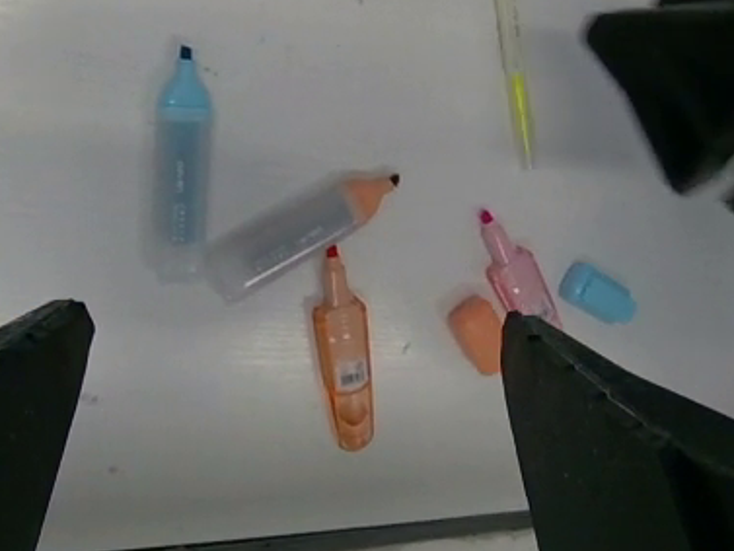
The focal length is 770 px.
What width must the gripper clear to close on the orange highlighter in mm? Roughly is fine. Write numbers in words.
twenty-six millimetres
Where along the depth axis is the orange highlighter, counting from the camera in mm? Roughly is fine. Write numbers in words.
three hundred seventy-nine millimetres
